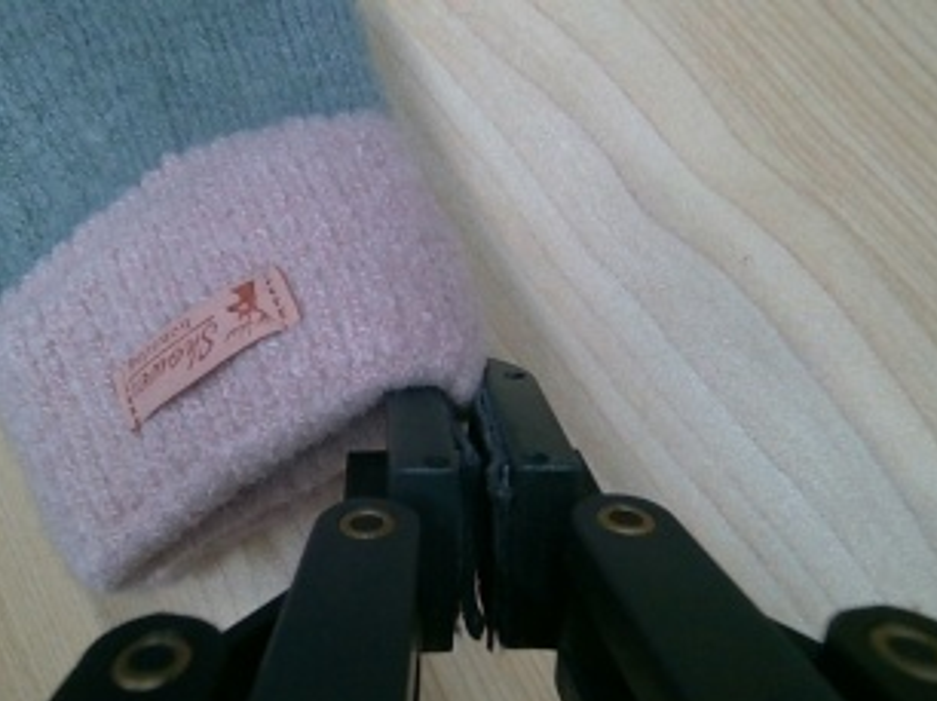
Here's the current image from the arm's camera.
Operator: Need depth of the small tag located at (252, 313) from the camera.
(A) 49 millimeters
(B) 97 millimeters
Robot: (B)
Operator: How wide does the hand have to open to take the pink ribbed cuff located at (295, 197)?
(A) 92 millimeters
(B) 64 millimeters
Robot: (A)
